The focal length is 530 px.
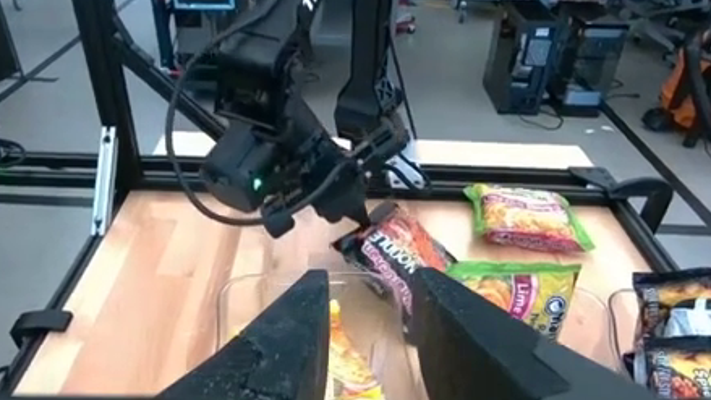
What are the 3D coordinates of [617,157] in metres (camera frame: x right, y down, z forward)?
(1.287, -0.207, 2.653)

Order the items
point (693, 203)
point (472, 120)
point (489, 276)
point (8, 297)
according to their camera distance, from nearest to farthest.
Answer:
1. point (489, 276)
2. point (8, 297)
3. point (693, 203)
4. point (472, 120)

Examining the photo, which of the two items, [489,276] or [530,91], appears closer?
[489,276]

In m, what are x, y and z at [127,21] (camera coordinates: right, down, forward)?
(-1.753, -1.367, 3.863)

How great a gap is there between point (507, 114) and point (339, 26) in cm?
107.4

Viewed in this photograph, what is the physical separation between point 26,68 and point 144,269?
3.23 meters

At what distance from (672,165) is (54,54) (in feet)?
12.17

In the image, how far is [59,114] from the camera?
267.7cm

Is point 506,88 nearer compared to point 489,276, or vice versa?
point 489,276

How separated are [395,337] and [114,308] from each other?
1.055 ft

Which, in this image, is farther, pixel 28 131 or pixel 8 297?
pixel 28 131

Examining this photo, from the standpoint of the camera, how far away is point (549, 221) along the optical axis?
2.359 feet

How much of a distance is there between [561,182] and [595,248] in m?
0.15

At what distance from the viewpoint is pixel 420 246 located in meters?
0.59

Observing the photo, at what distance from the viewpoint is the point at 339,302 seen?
61.1 centimetres

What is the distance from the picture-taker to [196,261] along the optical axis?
65.2cm

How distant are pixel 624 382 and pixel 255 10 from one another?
1.572 ft

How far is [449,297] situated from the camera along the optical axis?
90 millimetres

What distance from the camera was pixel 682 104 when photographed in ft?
9.18

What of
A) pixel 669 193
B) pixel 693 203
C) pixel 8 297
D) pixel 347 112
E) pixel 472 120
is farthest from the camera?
pixel 472 120

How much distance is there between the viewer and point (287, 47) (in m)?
0.46

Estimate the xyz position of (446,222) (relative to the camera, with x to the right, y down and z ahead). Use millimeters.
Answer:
(127, 32, 751)

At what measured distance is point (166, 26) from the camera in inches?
105.62
